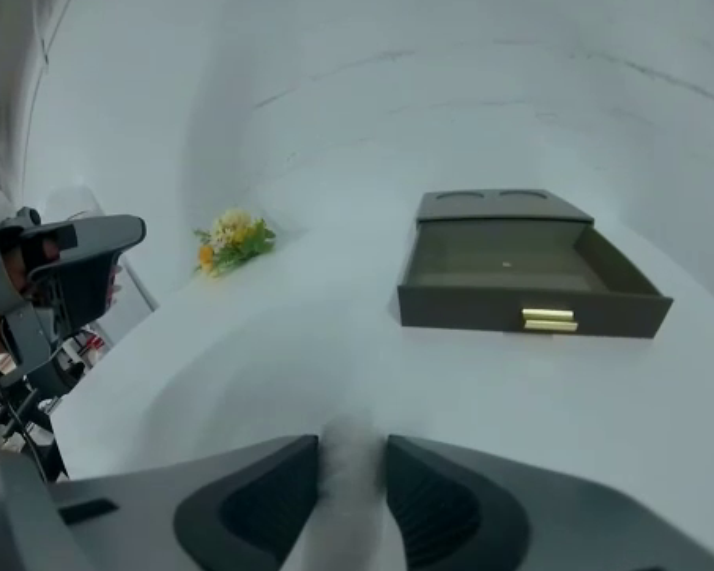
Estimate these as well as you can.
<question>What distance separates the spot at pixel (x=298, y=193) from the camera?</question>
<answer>Around 46.3 centimeters.</answer>
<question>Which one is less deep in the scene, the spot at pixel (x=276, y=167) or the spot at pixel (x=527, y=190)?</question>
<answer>The spot at pixel (x=527, y=190).</answer>
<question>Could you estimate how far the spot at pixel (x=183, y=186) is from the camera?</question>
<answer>Around 53.7 centimeters.</answer>
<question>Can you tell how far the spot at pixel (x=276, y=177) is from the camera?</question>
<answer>Around 45.7 centimeters.</answer>
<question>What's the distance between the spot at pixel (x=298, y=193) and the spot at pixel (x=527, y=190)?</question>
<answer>Around 40.7 centimeters.</answer>
